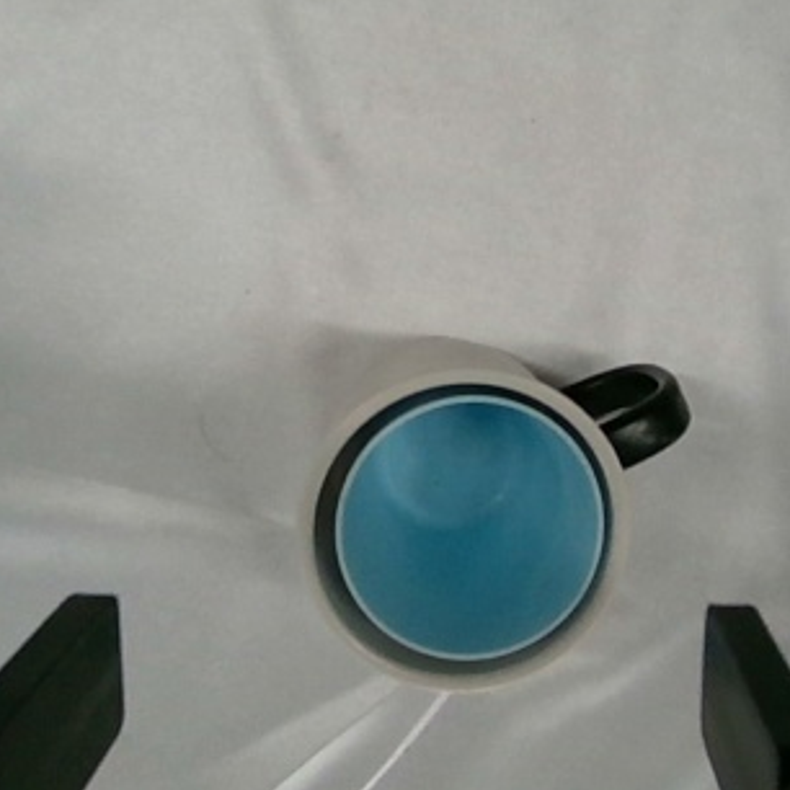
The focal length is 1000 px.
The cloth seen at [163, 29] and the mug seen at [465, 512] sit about 20.0 cm from each other.
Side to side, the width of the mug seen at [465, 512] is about 8.7 cm.
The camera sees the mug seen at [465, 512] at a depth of 35.8 cm.
